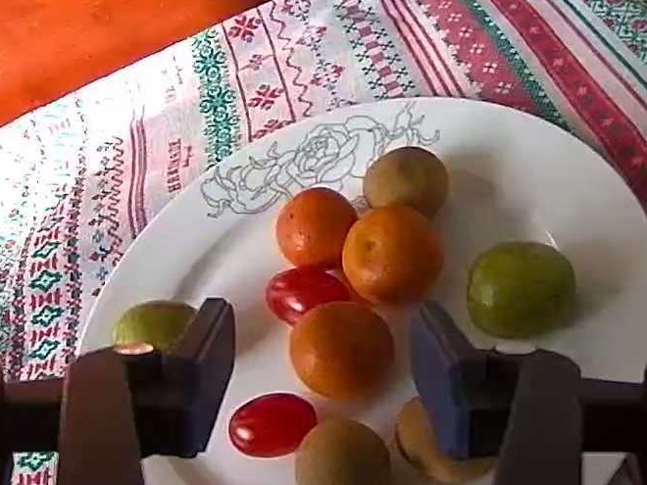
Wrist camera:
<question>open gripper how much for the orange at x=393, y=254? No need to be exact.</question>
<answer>32 mm.</answer>
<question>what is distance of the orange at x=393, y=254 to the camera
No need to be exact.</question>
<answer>223 mm.</answer>
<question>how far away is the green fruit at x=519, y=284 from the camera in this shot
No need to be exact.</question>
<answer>193 mm.</answer>
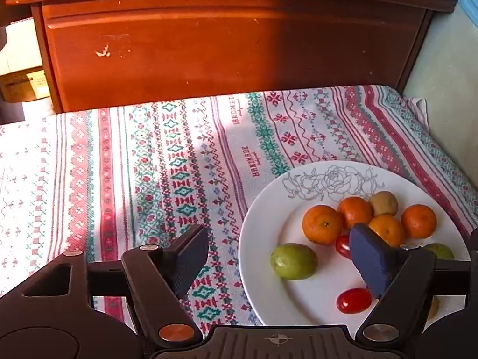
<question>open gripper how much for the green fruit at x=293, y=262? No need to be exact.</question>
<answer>35 mm.</answer>
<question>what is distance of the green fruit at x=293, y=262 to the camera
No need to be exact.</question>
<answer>235 mm.</answer>
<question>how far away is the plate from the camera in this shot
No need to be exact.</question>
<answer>277 mm.</answer>
